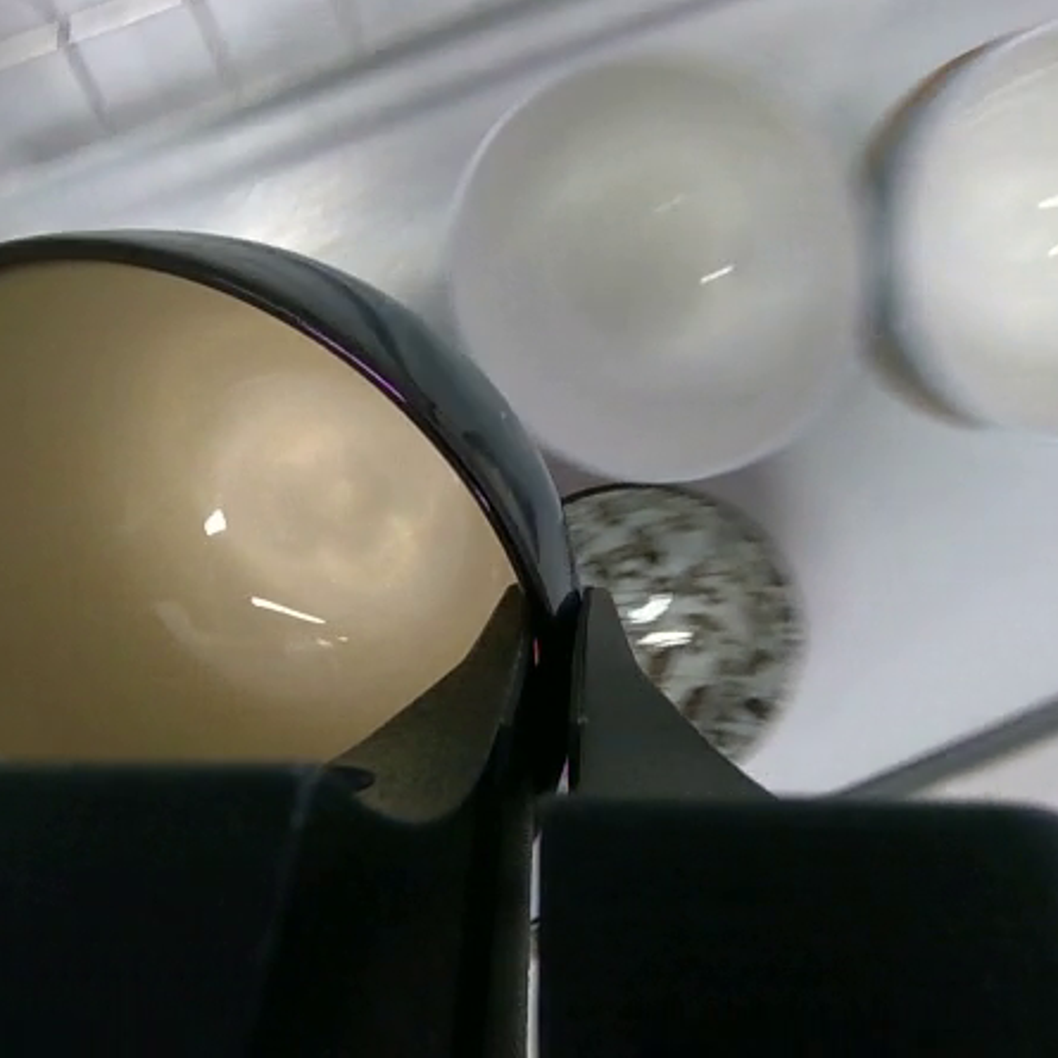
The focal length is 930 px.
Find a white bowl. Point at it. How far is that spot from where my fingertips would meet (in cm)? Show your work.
Where the fingertips would meet: at (563, 604), depth ≈ 14.9 cm
White bowl: at (655, 238), depth ≈ 29.9 cm
Ahead = object depth - fingertip depth = 29.9 - 14.9 = 15.0 cm
Right of the fingertips ≈ 2.3 cm
Down from the fingertips ≈ -9.9 cm
Total distance = sqrt(ahead^2 + right^2 + down^2) = sqrt(15.0^2 + 2.3^2 + (-9.9)^2) = 18.1 cm
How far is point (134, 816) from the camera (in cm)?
3.3
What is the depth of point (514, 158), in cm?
25.4
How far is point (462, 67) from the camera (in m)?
0.32
